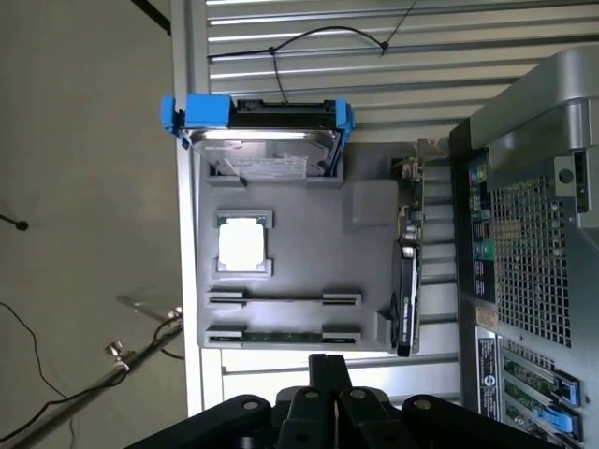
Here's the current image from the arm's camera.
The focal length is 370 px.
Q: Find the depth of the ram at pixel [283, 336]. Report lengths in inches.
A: approx. 14.0 inches
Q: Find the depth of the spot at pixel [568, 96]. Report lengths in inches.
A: approx. 8.2 inches
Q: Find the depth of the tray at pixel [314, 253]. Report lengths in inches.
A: approx. 14.4 inches
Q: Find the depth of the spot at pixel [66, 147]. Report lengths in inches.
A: approx. 48.4 inches
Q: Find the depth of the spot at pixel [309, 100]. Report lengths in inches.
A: approx. 15.1 inches
